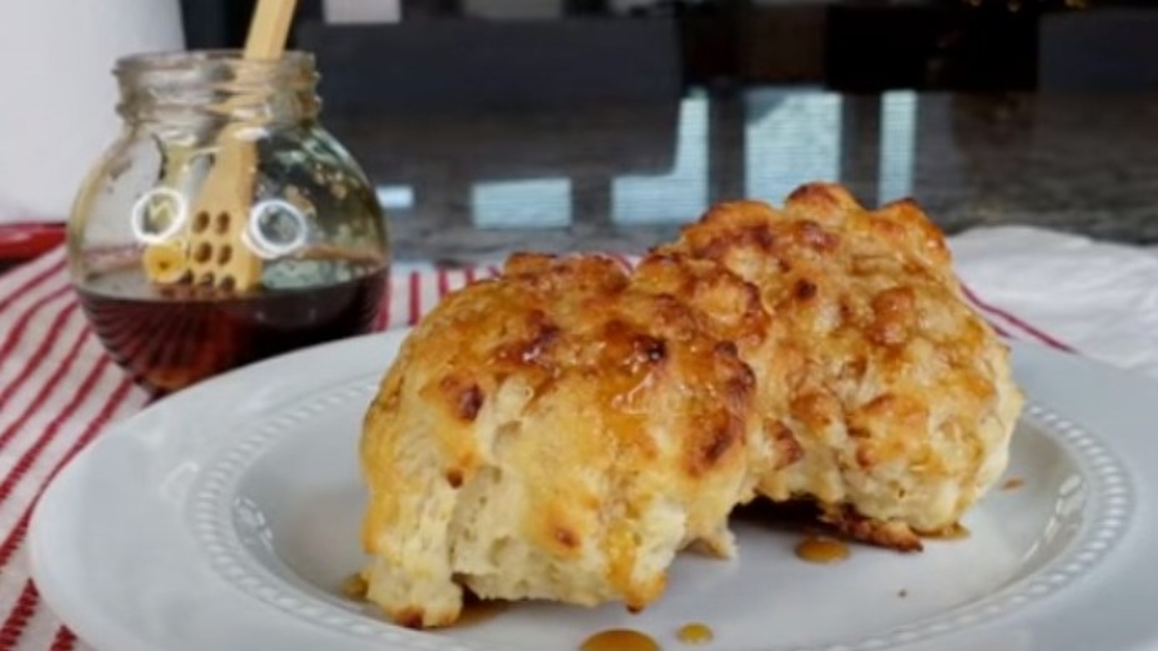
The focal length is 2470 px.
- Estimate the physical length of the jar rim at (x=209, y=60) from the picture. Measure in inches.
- About 2.1 in.
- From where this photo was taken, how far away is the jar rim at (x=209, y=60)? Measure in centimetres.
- About 64.3 cm.
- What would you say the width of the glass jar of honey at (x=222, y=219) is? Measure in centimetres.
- About 8.3 cm.
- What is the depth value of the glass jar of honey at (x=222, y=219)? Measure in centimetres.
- About 64.1 cm.
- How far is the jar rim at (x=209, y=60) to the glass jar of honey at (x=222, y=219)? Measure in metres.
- About 0.042 m.
